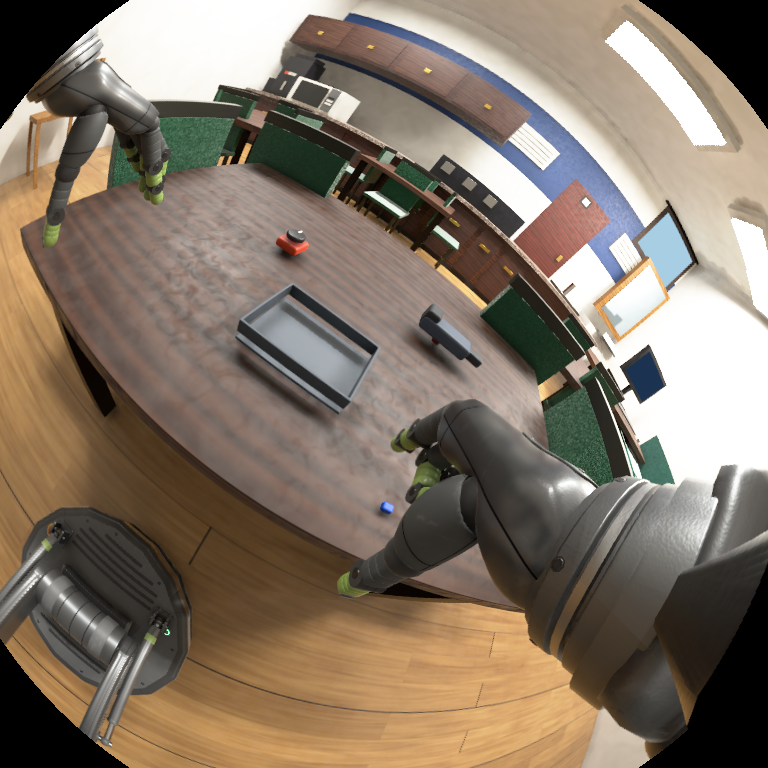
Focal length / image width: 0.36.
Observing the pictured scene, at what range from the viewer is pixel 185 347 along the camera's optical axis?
28.7 centimetres

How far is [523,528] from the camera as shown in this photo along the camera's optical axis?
6.2cm

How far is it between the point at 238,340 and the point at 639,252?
5.992 m

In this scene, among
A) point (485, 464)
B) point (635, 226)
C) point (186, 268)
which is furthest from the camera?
point (635, 226)

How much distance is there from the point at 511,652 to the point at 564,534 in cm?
189.8

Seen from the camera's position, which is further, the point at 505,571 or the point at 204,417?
the point at 204,417

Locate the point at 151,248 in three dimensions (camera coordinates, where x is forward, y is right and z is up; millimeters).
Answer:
(315, -396, 231)

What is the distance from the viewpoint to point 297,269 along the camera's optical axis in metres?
0.497

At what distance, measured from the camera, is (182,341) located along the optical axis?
11.32 inches

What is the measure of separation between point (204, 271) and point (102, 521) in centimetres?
65.6

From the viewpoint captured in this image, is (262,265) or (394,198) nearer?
(262,265)

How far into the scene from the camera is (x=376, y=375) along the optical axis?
1.503 ft

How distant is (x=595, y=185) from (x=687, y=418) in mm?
3851

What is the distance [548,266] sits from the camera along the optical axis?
3.998 meters

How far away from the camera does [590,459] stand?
0.591 meters

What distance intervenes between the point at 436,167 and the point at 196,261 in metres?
3.845

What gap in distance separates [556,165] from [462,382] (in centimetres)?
489.6

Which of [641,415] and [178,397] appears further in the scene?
[641,415]

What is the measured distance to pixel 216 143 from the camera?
52.5cm

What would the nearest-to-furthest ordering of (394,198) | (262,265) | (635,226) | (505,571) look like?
(505,571) < (262,265) < (394,198) < (635,226)

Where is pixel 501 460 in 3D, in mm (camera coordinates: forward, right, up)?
(85, 39, -25)

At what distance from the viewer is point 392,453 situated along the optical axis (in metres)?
0.388

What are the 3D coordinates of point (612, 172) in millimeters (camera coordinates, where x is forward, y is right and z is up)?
(2476, 3768, 3488)
